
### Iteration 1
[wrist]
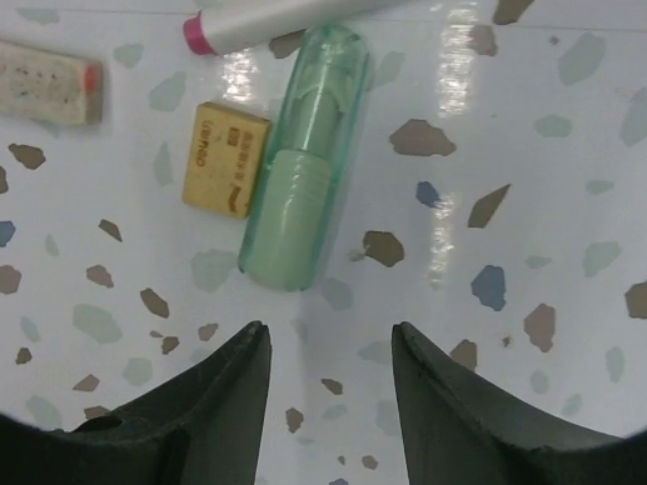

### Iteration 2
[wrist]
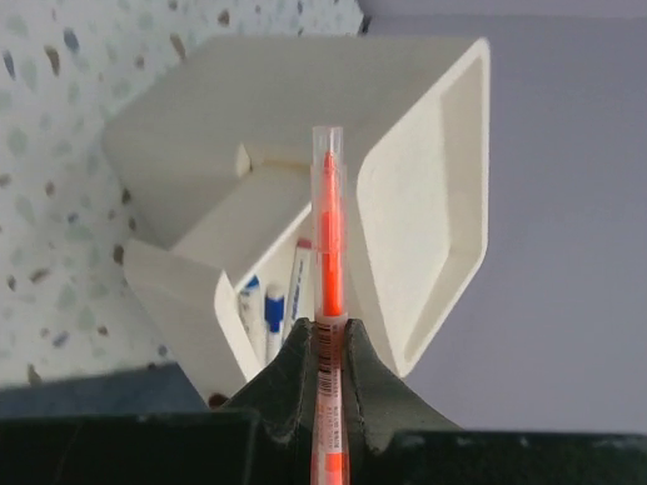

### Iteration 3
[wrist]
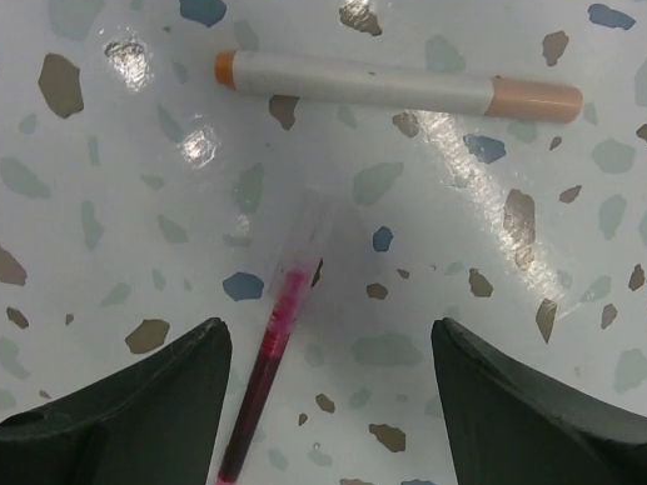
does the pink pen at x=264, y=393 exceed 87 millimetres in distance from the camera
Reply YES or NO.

YES

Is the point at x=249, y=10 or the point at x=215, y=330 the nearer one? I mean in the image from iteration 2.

The point at x=215, y=330, by the look of it.

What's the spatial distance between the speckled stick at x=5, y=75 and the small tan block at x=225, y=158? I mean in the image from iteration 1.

Roughly 70 millimetres.

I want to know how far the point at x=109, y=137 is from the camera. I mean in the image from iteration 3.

182 millimetres, roughly.

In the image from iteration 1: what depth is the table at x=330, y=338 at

It's 191 millimetres away.

